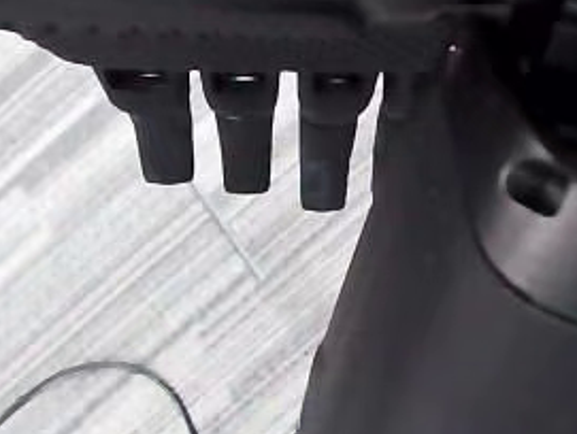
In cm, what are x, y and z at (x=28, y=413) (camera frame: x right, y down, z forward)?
(-29.3, 22.3, 75.0)

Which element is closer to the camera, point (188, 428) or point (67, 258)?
point (188, 428)

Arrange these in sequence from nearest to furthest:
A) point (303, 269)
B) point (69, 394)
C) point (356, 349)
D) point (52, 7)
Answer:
point (52, 7), point (356, 349), point (303, 269), point (69, 394)

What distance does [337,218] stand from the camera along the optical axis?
662mm

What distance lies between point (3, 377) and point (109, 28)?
796 mm

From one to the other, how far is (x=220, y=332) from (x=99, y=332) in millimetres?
151

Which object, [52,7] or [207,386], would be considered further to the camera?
[207,386]

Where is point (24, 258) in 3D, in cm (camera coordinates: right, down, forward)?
(-32.0, 5.0, 79.8)

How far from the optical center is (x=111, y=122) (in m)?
0.793

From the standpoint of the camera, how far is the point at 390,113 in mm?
90

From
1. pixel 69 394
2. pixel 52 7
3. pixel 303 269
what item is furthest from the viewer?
pixel 69 394

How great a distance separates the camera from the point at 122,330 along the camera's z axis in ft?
2.388

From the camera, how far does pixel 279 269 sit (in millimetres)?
674

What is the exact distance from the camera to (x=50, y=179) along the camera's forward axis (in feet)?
2.656

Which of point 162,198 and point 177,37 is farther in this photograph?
point 162,198

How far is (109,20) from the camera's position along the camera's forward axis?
0.066 m

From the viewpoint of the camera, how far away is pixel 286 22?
0.213 ft

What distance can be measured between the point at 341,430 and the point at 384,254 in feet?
0.105

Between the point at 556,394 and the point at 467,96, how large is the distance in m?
0.037

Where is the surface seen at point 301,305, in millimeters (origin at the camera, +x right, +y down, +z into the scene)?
(13, 90, 658)

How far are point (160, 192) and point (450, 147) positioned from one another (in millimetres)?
691

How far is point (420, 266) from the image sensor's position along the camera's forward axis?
8.3 centimetres
